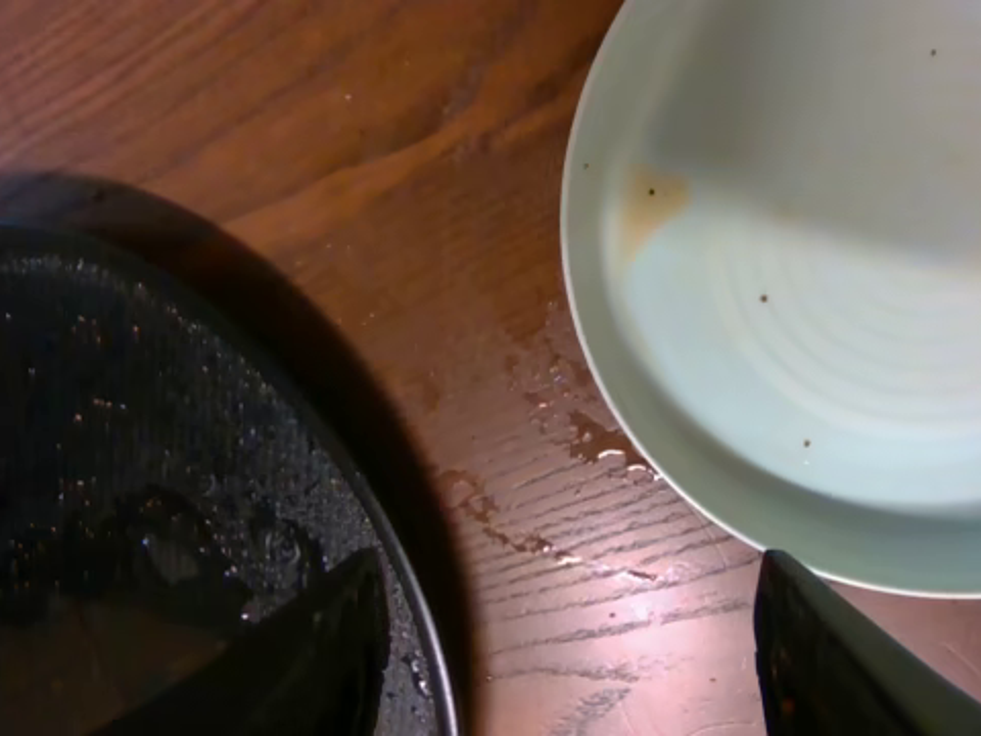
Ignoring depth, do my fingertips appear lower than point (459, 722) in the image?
No.
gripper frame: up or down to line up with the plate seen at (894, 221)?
Up.
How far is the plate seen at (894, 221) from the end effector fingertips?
Roughly 14.1 centimeters.
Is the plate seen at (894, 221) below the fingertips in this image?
No.
